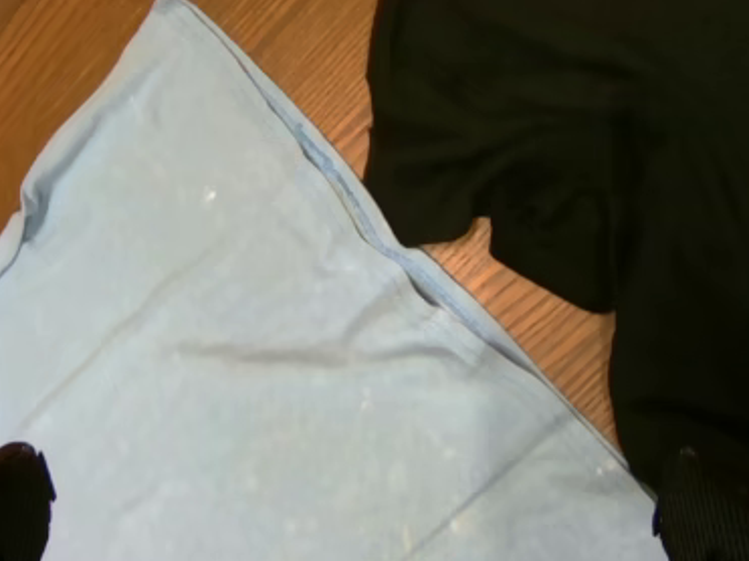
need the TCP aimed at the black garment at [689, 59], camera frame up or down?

Up

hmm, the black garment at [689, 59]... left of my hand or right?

Right

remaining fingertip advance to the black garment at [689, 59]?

11.5 inches

